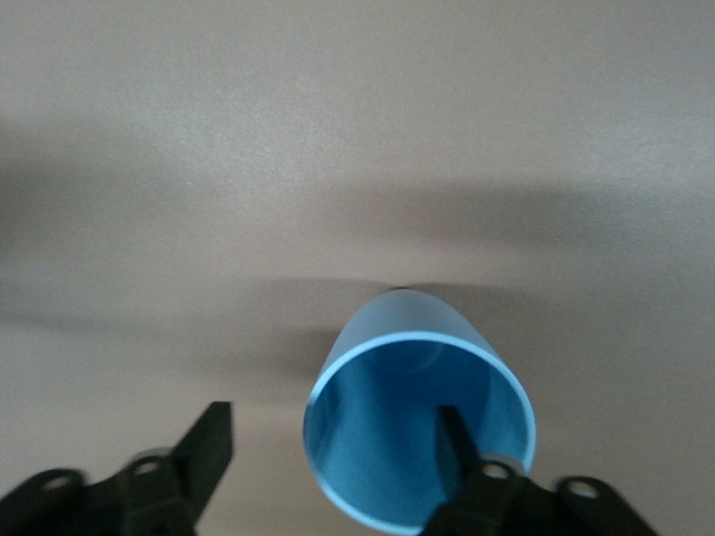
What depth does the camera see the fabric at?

I'd need a view that shows the fabric, and this one doesn't.

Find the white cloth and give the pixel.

There isn't a white cloth in this view.

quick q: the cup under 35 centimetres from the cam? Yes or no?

yes

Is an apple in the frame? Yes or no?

no

